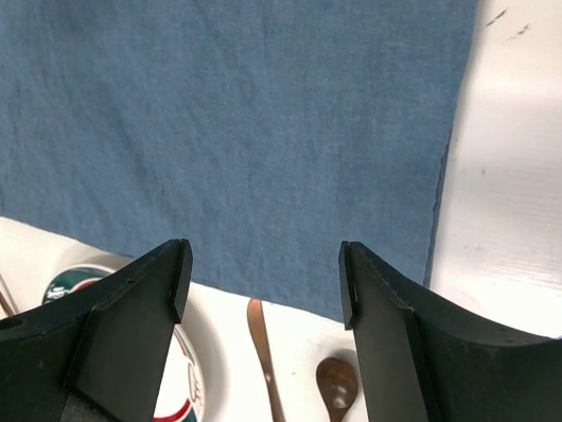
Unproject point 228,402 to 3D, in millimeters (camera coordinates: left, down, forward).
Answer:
(47, 172, 380)

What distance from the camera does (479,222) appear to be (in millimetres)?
244

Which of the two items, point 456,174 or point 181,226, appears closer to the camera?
point 456,174

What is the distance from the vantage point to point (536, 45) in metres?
0.206

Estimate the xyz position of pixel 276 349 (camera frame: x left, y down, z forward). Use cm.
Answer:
(0.4, 11.1, 33.7)

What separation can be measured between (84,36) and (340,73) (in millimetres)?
206

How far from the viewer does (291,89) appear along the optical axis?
25.9 cm

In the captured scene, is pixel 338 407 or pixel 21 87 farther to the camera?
pixel 21 87

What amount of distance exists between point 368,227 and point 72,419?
0.216 m

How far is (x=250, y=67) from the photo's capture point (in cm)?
26.6

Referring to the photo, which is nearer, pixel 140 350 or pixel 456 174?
pixel 140 350

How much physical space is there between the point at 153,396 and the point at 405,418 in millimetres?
71

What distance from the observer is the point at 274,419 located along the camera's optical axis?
0.358 meters

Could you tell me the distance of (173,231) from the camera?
0.332 meters

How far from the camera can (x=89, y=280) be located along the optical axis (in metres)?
0.388

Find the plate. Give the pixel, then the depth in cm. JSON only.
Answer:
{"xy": [187, 391], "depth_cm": 39.1}

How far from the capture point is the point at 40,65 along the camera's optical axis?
34.0 cm

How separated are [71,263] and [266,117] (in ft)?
0.875
